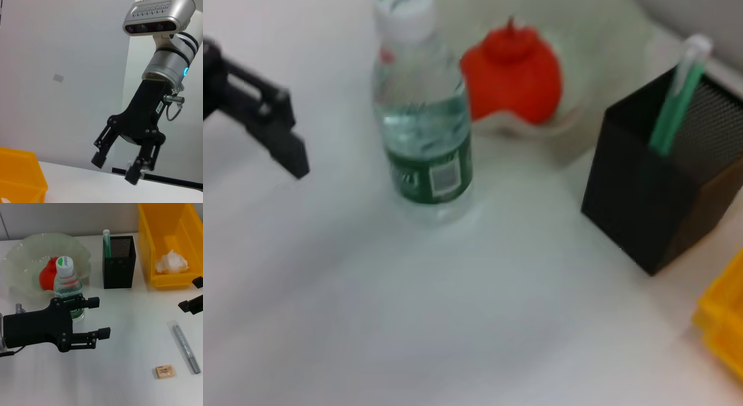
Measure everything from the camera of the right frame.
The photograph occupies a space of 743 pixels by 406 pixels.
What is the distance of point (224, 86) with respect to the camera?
1.010ft

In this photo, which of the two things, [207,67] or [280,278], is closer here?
[207,67]

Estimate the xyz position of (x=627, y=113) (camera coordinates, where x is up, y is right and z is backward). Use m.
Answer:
(0.055, 0.095, -0.337)

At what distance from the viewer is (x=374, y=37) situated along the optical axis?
1.751 feet

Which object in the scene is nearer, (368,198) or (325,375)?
(325,375)

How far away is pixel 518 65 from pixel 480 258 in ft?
0.50

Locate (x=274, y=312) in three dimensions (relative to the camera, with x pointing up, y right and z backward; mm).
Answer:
(-73, -134, -375)

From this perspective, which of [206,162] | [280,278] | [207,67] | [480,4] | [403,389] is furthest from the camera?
[480,4]

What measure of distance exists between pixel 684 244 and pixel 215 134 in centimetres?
38.0

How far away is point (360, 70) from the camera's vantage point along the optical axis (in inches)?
19.98

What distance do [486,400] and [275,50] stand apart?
37.8cm

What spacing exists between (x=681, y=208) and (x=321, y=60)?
357 mm

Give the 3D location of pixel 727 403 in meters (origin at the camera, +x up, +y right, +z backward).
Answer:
(-0.122, 0.154, -0.333)

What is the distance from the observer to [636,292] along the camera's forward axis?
37.5 cm

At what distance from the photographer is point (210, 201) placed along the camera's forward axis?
42.9 centimetres

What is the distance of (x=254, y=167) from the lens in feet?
1.46

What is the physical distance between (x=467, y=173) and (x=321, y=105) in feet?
0.58

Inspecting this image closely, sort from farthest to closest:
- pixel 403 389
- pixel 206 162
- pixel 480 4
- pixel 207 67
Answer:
pixel 480 4 > pixel 206 162 > pixel 403 389 > pixel 207 67

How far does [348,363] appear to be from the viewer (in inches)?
13.91

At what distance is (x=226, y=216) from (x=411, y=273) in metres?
0.15

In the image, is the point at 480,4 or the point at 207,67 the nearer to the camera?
the point at 207,67

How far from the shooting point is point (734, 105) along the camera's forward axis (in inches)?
12.94

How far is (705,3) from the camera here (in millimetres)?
485
